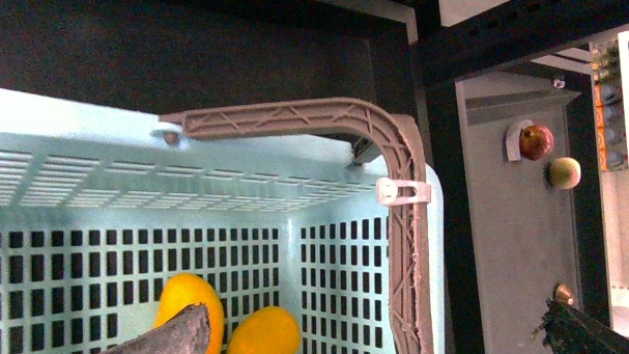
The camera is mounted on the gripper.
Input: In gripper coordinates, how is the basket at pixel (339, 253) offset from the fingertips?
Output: 0.1 cm left, then 17.8 cm down, then 29.2 cm forward.
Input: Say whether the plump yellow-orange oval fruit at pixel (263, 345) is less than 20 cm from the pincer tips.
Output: No.
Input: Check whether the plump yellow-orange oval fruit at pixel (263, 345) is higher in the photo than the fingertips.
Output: No.
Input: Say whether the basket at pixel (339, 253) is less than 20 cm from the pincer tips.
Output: No.
